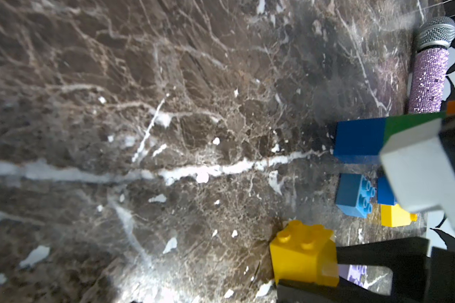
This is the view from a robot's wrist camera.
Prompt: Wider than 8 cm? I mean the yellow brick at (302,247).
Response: no

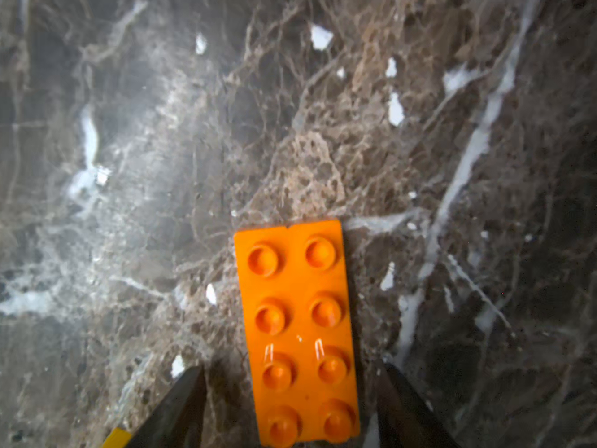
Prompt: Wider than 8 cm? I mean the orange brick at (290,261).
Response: no

